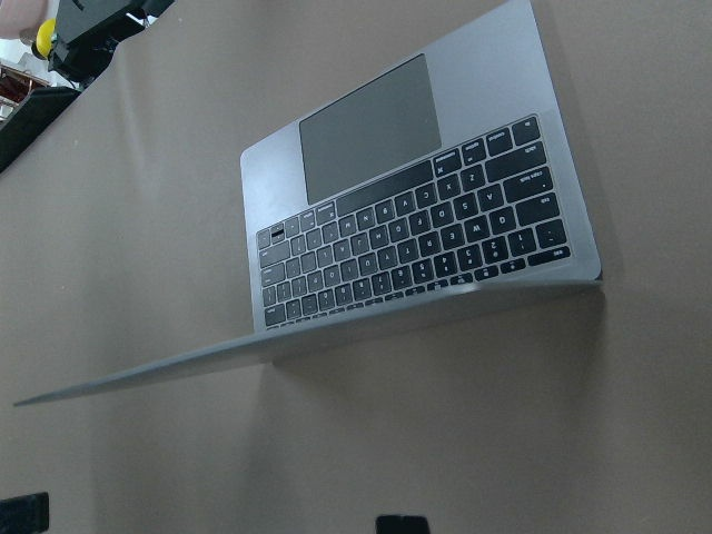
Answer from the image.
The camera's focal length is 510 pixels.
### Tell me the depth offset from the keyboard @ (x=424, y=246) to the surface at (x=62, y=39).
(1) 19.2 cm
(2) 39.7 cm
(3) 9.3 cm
2

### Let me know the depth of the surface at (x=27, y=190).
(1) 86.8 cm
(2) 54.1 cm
1

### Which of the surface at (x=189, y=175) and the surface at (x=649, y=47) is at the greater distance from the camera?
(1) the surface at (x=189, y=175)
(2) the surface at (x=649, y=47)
1

